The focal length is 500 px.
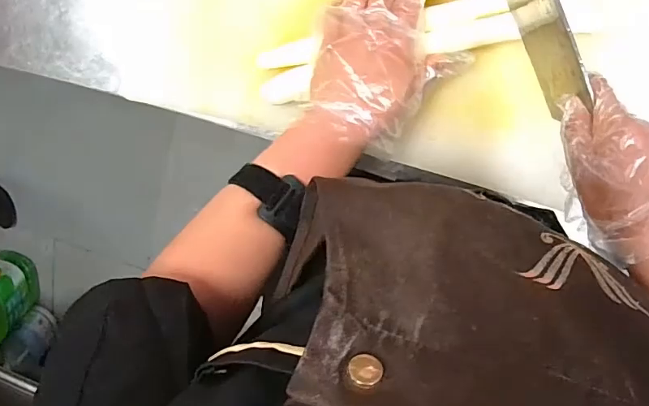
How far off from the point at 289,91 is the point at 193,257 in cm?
17.0

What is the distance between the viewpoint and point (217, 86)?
0.446 metres

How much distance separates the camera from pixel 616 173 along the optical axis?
0.874ft

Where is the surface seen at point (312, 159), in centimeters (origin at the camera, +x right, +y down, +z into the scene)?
(-0.9, -3.1, 35.1)

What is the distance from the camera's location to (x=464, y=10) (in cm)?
39.1

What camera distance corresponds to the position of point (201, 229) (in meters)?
0.324

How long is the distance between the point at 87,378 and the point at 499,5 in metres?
0.401

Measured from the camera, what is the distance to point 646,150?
26.4 centimetres

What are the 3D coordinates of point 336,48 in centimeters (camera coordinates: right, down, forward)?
(0.6, -11.9, 37.2)

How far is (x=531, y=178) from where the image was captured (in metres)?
0.440

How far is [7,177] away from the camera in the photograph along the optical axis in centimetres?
131.8

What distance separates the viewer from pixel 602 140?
27.6 centimetres

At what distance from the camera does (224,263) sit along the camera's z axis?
31.1 centimetres

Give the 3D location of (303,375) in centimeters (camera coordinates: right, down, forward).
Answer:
(-0.8, 5.7, 16.0)
